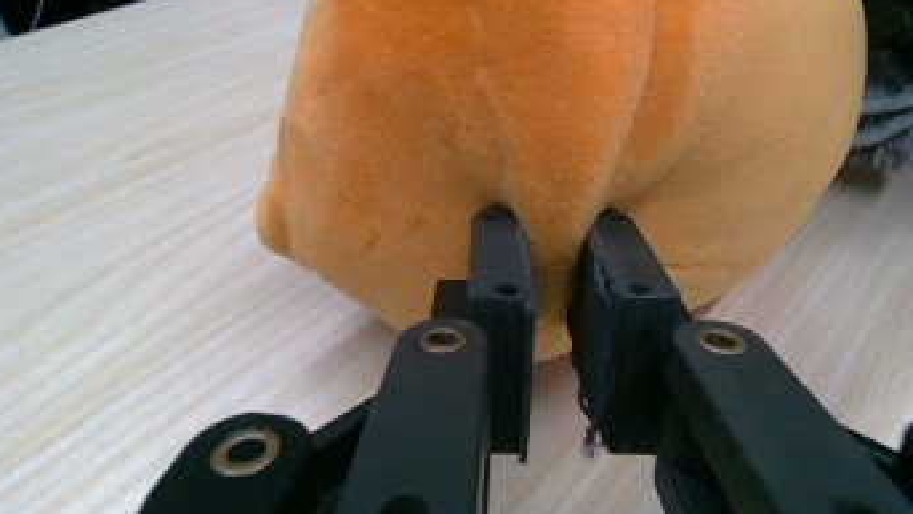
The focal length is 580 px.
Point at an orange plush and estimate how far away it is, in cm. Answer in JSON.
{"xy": [573, 57], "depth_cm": 10.0}
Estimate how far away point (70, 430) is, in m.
0.14
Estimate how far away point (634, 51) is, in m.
0.10
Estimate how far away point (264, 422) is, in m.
0.06
